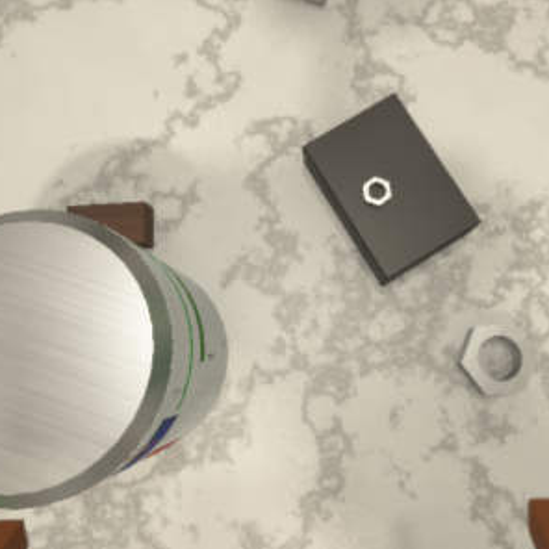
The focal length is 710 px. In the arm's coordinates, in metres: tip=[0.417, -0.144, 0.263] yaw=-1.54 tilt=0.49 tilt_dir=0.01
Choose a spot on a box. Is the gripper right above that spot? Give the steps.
Box: pixel (412, 188)
Spot straight below the gripper: (308, 425)
Gap right in the picture ≈ 0.043 m
Gap up in the picture ≈ 0.088 m
Picture right, in the arm's axes = (cos(yaw), sin(yaw)) = (cos(-1.54), sin(-1.54)) = (0.031, -1.000)
Picture up, in the arm's axes = (-sin(yaw), cos(yaw)) = (1.000, 0.031)
Move = gap right × picture right + gap up × picture up = 0.043 × (0.031, -1.000) + 0.088 × (1.000, 0.031) = (0.089, -0.040) m
New position = tip + move = (0.417, -0.144) + (0.089, -0.040) = (0.506, -0.184) m
Distance to move = √(0.089² + (-0.040)²) = 0.098 m
Lined up (within 0.02 m)? 0.098 ≥ 0.02, so no
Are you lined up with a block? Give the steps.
Block: pixel (123, 219)
Spot straight below the gripper: (308, 425)
Gap right in the picture ≈ -0.070 m
Gap up in the picture ≈ 0.082 m
Picture right, in the arm's axes = (cos(yaw), sin(yaw)) = (cos(-1.54), sin(-1.54)) = (0.031, -1.000)
Picture up, in the arm's axes = (-sin(yaw), cos(yaw)) = (1.000, 0.031)
Move = gap right × picture right + gap up × picture up = -0.070 × (0.031, -1.000) + 0.082 × (1.000, 0.031) = (0.080, 0.073) m
New position = tip + move = (0.417, -0.144) + (0.080, 0.073) = (0.497, -0.071) m
Distance to move = √(0.080² + 0.073²) = 0.108 m
Lined up (within 0.02 m)? 0.108 ≥ 0.02, so no
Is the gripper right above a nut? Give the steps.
Nut: pixel (516, 347)
Spot straight below the gripper: (308, 425)
Gap right in the picture ≈ 0.081 m
Gap up in the picture ≈ 0.027 m
Picture right, in the arm's axes = (cos(yaw), sin(yaw)) = (cos(-1.54), sin(-1.54)) = (0.031, -1.000)
Picture up, in the arm's axes = (-sin(yaw), cos(yaw)) = (1.000, 0.031)
Move = gap right × picture right + gap up × picture up = 0.081 × (0.031, -1.000) + 0.027 × (1.000, 0.031) = (0.030, -0.080) m
New position = tip + move = (0.417, -0.144) + (0.030, -0.080) = (0.447, -0.224) m
Distance to move = √(0.030² + (-0.080)²) = 0.085 m
Lined up (within 0.02 m)? 0.085 ≥ 0.02, so no
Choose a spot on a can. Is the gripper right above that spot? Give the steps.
Can: pixel (43, 360)
Spot straight below the gripper: (308, 425)
Gap right in the picture ≈ -0.061 m
Gap up in the picture ≈ 0.027 m
Picture right, in the arm's axes = (cos(yaw), sin(yaw)) = (cos(-1.54), sin(-1.54)) = (0.031, -1.000)
Picture up, in the arm's axes = (-sin(yaw), cos(yaw)) = (1.000, 0.031)
Move = gap right × picture right + gap up × picture up = -0.061 × (0.031, -1.000) + 0.027 × (1.000, 0.031) = (0.025, 0.062) m
New position = tip + move = (0.417, -0.144) + (0.025, 0.062) = (0.442, -0.082) m
Distance to move = √(0.025² + 0.062²) = 0.067 m
Lined up (within 0.02 m)? 0.067 ≥ 0.02, so no
